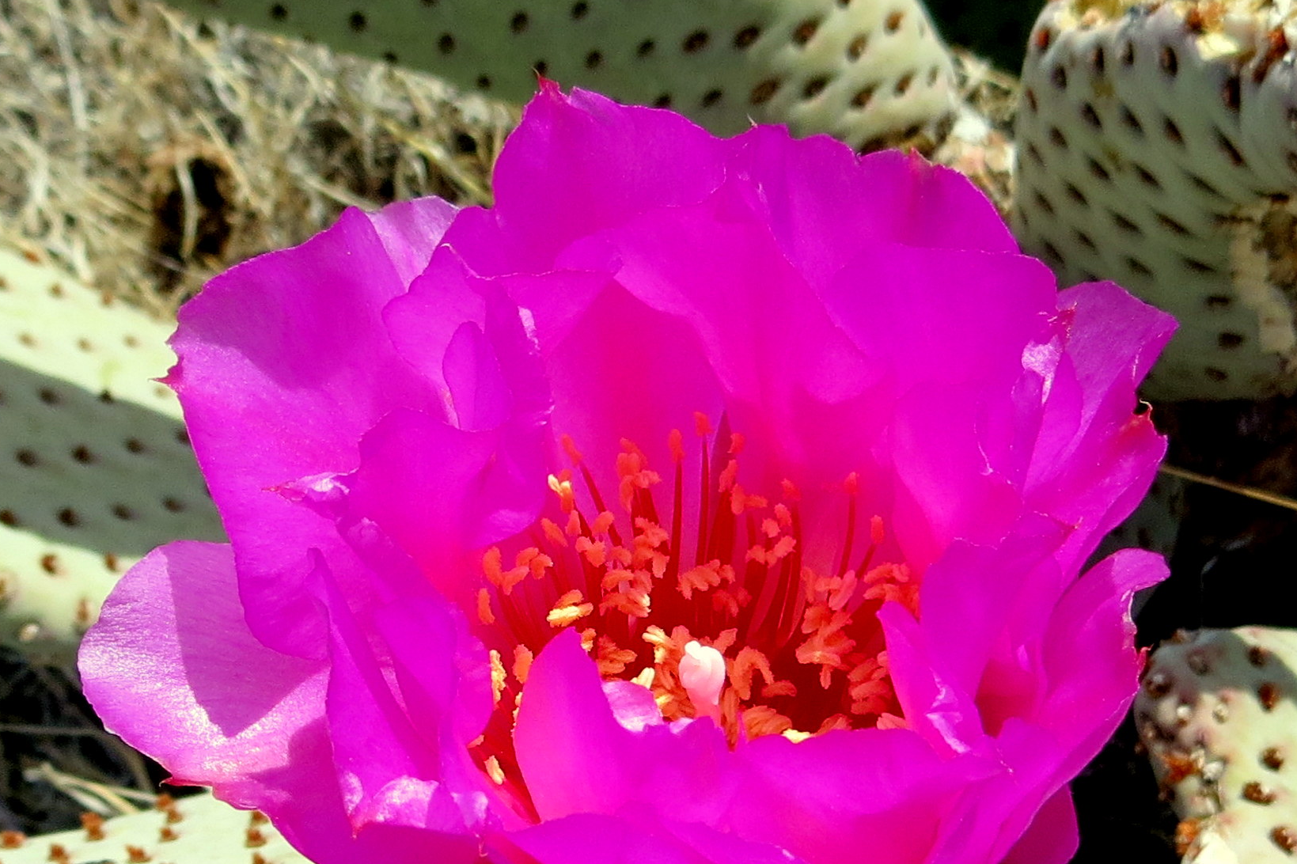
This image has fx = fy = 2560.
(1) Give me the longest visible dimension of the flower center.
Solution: I'd put the flower center at 2.9 centimetres.
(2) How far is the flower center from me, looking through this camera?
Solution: Somewhere near 17.6 centimetres.
